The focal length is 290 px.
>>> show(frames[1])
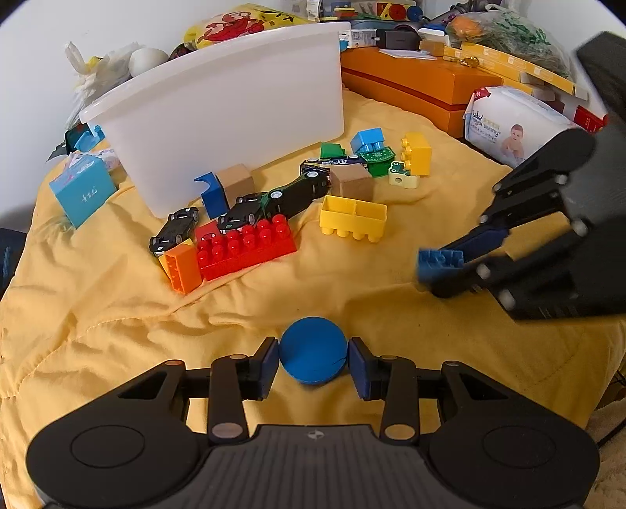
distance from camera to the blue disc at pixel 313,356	14.6 cm
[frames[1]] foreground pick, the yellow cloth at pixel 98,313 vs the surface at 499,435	the surface at 499,435
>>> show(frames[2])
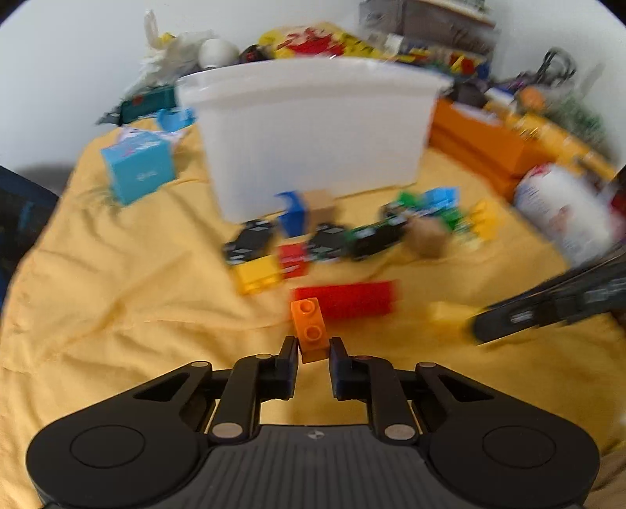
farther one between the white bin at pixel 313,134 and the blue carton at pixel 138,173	the blue carton
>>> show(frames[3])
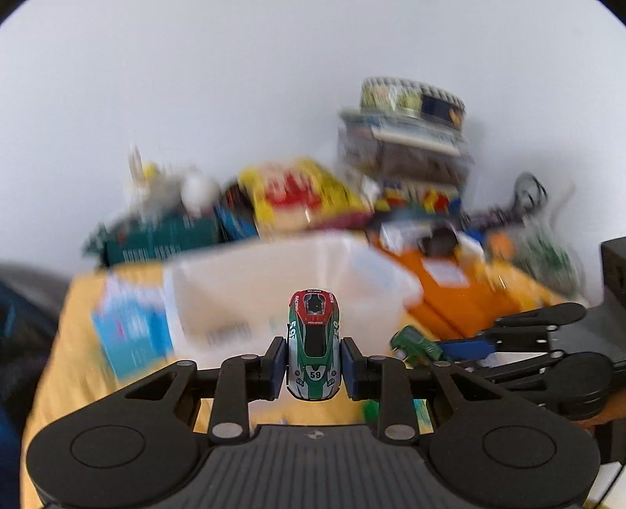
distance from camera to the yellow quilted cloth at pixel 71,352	29.9 cm
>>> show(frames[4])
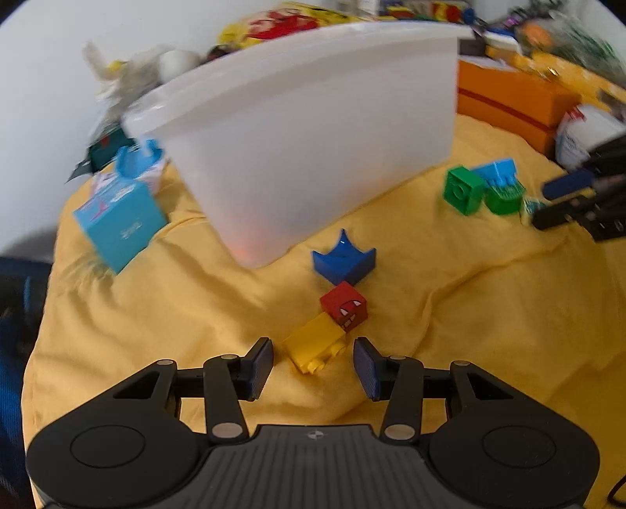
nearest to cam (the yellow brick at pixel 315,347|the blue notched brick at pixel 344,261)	the yellow brick
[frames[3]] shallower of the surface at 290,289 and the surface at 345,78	the surface at 290,289
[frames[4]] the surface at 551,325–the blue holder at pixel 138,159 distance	28.2 cm
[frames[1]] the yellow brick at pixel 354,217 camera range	20.4 cm
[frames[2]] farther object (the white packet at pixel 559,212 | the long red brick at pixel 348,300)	the white packet
